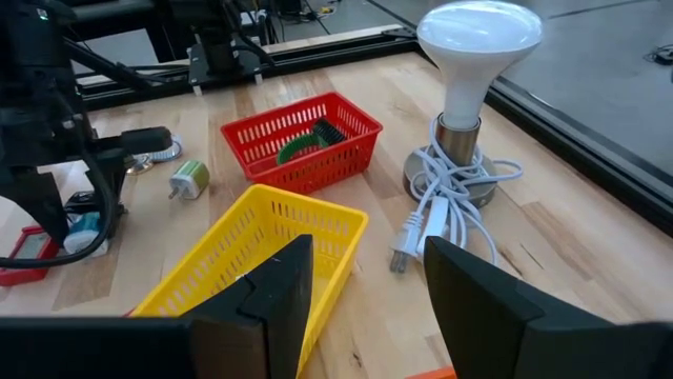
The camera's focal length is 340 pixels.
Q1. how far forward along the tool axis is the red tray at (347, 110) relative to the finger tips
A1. 33.0 centimetres

